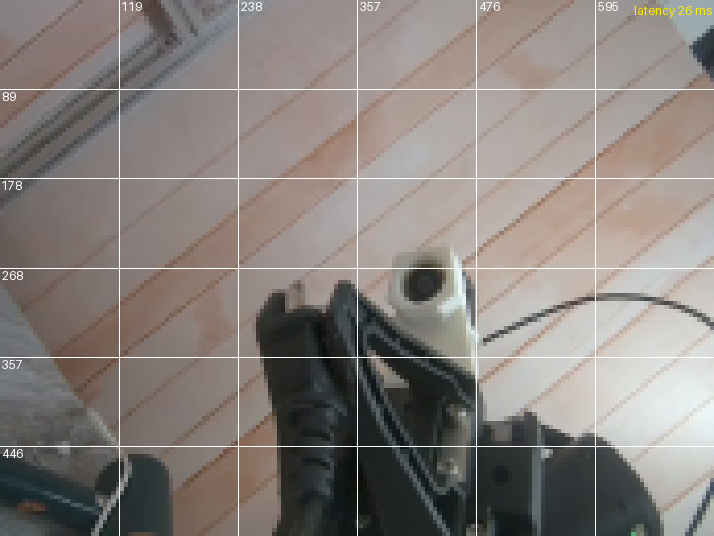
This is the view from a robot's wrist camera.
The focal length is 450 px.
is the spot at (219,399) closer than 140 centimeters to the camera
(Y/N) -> Y
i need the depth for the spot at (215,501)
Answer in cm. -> Around 58.6 centimeters
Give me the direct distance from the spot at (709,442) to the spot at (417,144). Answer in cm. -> Around 55.5 centimeters
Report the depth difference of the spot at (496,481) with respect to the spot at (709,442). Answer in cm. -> Around -42.4 centimeters
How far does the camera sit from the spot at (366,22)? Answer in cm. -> Around 65.3 centimeters
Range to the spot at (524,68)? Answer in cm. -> Around 64.7 centimeters
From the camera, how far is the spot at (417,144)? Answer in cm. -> Around 63.9 centimeters
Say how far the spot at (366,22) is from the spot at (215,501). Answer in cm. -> Around 64.4 centimeters
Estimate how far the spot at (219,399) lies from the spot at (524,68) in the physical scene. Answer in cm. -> Around 59.9 centimeters
